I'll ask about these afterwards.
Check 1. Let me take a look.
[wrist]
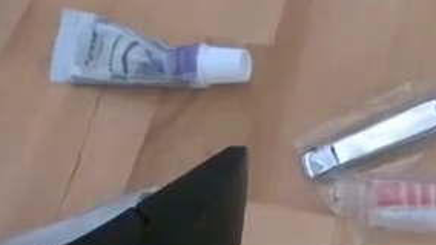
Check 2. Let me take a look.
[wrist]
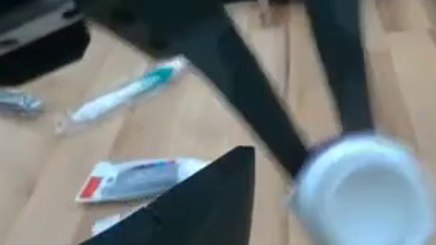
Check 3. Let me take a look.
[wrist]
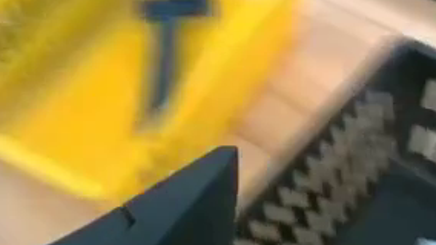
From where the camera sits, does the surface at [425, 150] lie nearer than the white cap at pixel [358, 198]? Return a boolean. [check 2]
False

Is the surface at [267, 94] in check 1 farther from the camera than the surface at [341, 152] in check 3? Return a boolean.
True

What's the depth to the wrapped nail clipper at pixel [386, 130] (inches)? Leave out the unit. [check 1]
8.1

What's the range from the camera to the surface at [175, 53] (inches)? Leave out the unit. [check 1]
9.1

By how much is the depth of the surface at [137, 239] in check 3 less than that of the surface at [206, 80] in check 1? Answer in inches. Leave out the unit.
6.4

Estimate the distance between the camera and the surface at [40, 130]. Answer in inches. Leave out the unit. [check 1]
9.9

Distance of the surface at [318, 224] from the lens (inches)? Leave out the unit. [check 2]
3.1

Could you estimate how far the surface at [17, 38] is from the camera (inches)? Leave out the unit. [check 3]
9.2

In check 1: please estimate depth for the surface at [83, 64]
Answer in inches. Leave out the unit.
9.9

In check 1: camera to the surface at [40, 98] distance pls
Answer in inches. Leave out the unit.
10.2

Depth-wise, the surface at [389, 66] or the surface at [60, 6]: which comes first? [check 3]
surface at [389, 66]

